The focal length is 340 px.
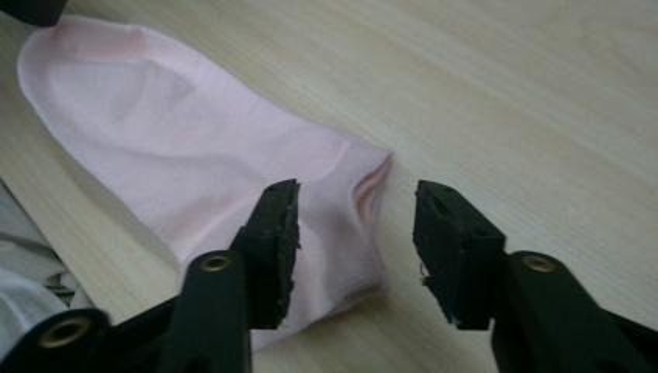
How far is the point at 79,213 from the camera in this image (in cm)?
15.8

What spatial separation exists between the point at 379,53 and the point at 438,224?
0.124m

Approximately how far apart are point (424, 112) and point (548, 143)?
5.6 cm

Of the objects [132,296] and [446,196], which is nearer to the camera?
[446,196]

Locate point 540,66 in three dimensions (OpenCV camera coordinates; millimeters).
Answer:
(105, -59, 165)

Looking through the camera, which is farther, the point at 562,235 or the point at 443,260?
the point at 562,235

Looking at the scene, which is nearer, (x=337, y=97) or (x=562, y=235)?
(x=562, y=235)

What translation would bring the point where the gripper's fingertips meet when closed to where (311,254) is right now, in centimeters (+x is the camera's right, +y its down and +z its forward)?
(-1.5, 1.7, 0.7)

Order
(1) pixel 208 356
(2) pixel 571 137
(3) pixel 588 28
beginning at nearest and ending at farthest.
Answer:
(1) pixel 208 356
(2) pixel 571 137
(3) pixel 588 28

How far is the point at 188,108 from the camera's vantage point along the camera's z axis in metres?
0.165

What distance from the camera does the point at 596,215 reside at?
13.5 centimetres

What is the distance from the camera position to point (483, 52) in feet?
0.564

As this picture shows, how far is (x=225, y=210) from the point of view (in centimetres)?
13.3

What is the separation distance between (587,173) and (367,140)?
3.73 inches

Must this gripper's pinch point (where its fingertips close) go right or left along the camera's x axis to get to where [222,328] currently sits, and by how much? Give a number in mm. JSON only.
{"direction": "left", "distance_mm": 25}

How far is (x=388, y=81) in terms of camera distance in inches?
6.68

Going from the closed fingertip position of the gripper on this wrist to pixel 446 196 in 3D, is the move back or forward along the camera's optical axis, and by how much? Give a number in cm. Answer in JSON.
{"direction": "back", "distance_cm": 2.4}

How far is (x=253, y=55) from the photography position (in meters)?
0.185

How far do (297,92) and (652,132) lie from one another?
16.2 cm

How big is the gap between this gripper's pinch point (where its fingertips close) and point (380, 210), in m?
0.034

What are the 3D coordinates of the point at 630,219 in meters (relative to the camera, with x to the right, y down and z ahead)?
(0.121, 0.013, 0.134)

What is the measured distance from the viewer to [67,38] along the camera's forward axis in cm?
17.0

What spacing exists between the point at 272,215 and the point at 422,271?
78 mm

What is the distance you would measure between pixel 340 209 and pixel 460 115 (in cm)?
7.8

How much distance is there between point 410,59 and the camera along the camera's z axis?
174 mm

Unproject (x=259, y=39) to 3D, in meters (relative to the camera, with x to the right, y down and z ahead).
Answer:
(-0.039, -0.082, 0.189)

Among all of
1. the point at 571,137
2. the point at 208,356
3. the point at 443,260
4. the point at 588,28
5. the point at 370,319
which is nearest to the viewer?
the point at 208,356
